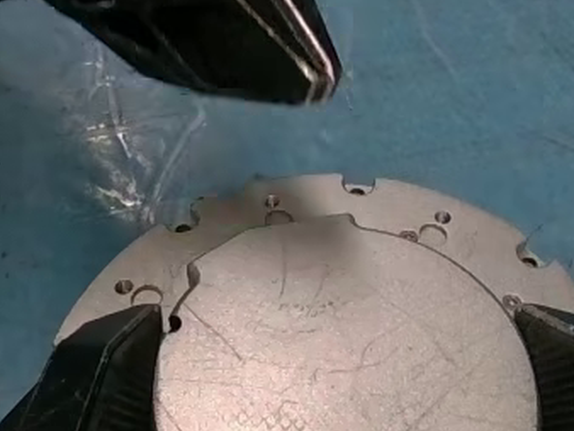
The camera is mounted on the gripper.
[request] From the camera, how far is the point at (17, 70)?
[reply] ~21.0 cm
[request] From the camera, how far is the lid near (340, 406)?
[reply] ~8.9 cm
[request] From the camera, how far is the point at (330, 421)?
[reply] ~8.7 cm
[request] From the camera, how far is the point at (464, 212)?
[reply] ~12.2 cm
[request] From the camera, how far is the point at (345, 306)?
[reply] ~10.0 cm
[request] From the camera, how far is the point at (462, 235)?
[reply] ~11.8 cm
